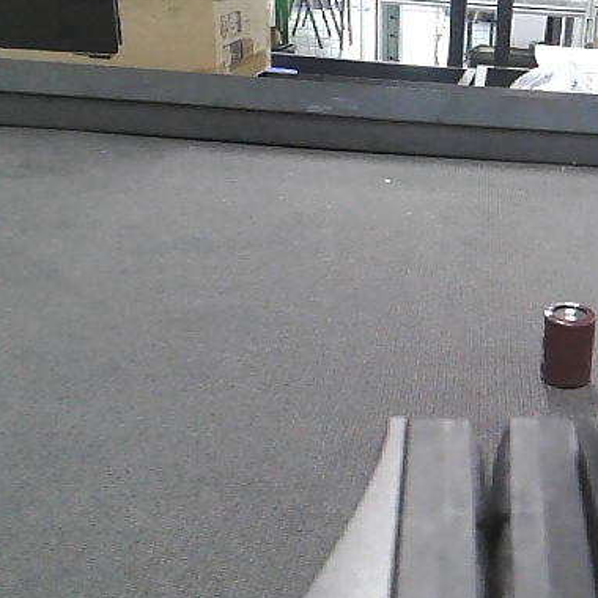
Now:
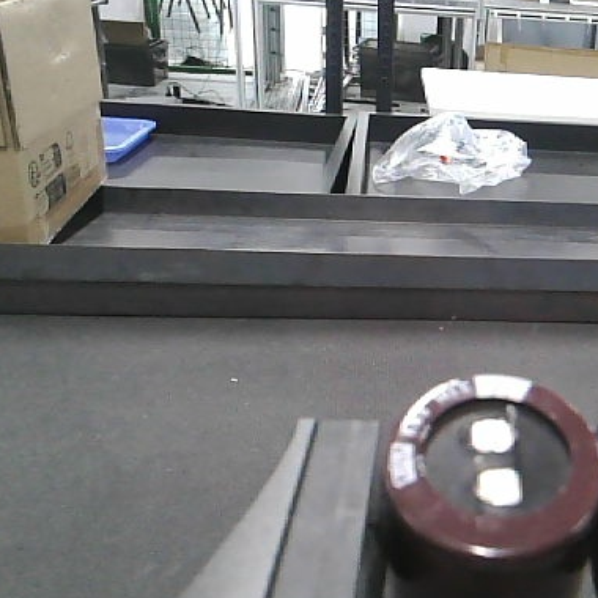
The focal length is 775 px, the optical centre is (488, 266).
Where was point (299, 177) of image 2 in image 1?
hidden
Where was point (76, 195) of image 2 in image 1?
[249, 66]
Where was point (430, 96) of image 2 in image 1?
[543, 62]
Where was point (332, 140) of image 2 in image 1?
[453, 90]
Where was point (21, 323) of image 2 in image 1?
[210, 145]
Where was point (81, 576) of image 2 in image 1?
[278, 257]
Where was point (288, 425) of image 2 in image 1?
[434, 203]
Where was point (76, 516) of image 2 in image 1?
[270, 232]
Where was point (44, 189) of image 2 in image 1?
[229, 45]
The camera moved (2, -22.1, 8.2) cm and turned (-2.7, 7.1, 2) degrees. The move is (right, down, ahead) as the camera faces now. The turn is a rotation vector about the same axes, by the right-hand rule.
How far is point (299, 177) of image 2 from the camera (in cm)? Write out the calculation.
In image 1: hidden, so can't triangulate
Estimated depth ≈ 150.2 cm
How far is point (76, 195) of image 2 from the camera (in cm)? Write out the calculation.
In image 1: (249, 66)
Lens distortion: small
Corrected for the turn = (249, 66) rotated by (2.7, -7.1, -2) degrees = (127, 26)
Disparity in y = 26 - 195 = -169 px
Pixels from centre = 26 - 266 = -240 px
Depth = (focal length * move down - pixels from centre * move ahead) / disparity = (775 * (-22.1) - (-240) * 8.2) / (-169) = (-17127.5 - (-1968)) / (-169) = -15159.5 / (-169) = 89.7 cm
